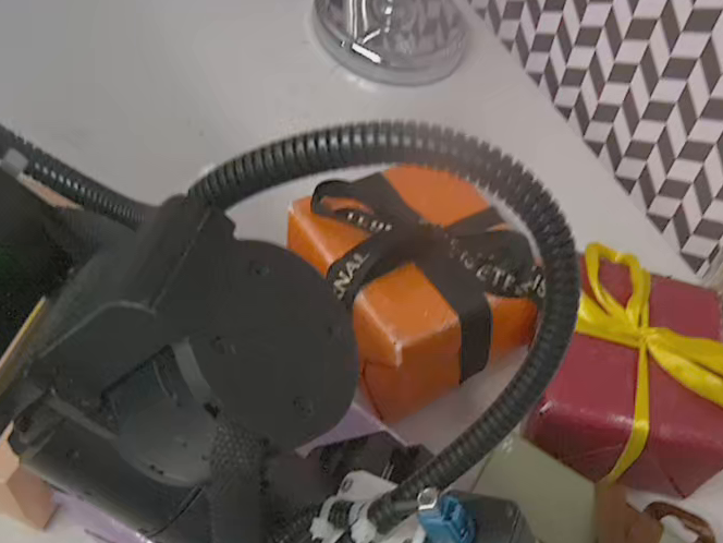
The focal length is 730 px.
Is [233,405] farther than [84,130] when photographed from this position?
No

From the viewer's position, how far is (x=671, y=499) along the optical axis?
0.519 m

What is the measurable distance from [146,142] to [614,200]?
0.432 m

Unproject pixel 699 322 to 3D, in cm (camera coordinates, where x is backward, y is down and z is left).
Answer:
(-52.6, 3.7, -25.6)

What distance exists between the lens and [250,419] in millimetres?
206

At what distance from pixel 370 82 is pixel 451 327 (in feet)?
1.148

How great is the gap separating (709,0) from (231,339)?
21.25 inches

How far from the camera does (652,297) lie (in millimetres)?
534

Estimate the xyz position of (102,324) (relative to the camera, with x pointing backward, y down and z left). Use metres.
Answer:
(-0.203, 0.015, 0.067)

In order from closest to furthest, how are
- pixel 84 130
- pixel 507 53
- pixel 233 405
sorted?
pixel 233 405, pixel 84 130, pixel 507 53

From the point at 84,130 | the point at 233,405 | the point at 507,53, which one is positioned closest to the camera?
the point at 233,405

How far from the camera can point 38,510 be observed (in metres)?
0.425

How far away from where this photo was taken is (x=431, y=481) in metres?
0.229

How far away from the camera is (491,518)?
0.246 m

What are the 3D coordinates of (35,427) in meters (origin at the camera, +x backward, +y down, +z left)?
(-0.244, 0.049, 0.103)

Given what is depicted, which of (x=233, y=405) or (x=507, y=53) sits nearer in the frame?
(x=233, y=405)

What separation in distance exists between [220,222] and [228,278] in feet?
0.048

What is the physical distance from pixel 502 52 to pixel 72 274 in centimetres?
67.5

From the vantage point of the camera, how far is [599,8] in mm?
692

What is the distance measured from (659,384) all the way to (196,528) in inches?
13.57

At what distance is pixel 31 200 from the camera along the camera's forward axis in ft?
0.823

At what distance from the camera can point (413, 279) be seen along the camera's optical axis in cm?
49.1
